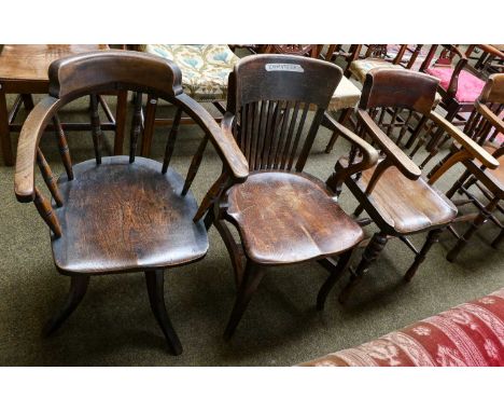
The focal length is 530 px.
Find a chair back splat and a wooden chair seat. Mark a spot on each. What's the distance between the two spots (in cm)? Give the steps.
Chair back splat: at (279, 108), depth: about 173.9 cm
Wooden chair seat: at (125, 219), depth: about 147.0 cm
Offset in the image plane: about 57.2 cm
Depth offset = 173.9 - 147.0 = 26.9 cm
Total distance = sqrt(offset in the image plane^2 + depth offset^2) = sqrt(57.2^2 + 26.9^2) = 63.2 cm
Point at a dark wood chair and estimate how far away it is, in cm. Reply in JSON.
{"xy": [119, 184], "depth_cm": 156.5}
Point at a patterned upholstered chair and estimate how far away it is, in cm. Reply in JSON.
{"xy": [194, 79], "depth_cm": 206.2}
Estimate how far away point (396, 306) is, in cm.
206.6
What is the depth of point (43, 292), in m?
1.776
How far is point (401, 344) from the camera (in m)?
1.286
